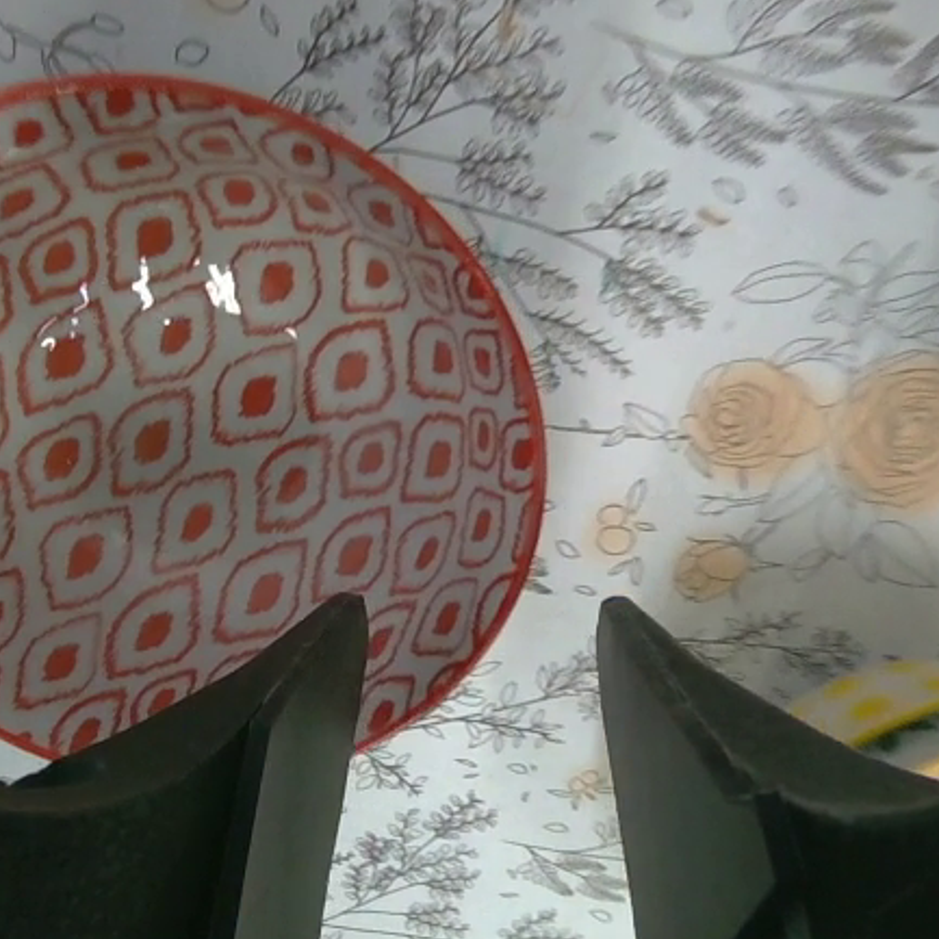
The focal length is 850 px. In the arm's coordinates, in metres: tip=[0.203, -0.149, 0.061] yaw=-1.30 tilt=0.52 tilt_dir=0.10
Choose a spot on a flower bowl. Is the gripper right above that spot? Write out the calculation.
Flower bowl: pixel (159, 378)
Where the gripper would land: (472, 593)
Gap right in the image: about -0.062 m
Gap up in the image: about 0.034 m
Image right, in the arm's axes = (cos(yaw), sin(yaw)) = (cos(-1.30), sin(-1.30)) = (0.267, -0.964)
Image up, in the arm's axes = (-sin(yaw), cos(yaw)) = (0.964, 0.267)
Move = gap right * image right + gap up * image up = -0.062 * (0.267, -0.964) + 0.034 * (0.964, 0.267) = (0.016, 0.069) m
Target = tip + move = (0.203, -0.149) + (0.016, 0.069) = (0.219, -0.080) m
Distance to move = sqrt(0.016^2 + 0.069^2) = 0.071 m
Lined up (within 0.02 m)? 0.071 >= 0.02, so no
